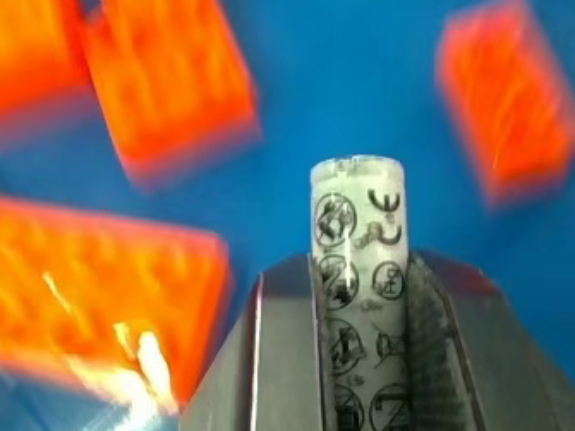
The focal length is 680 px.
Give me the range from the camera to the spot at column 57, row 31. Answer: 15.0 cm
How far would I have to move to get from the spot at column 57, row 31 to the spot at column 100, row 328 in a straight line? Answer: 6.8 cm
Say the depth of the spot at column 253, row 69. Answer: 15.4 cm
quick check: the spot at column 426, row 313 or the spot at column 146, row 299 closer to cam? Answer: the spot at column 426, row 313
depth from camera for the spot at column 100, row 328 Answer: 13.0 cm
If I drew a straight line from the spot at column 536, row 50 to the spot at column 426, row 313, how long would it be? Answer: 8.0 cm
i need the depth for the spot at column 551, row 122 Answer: 13.2 cm
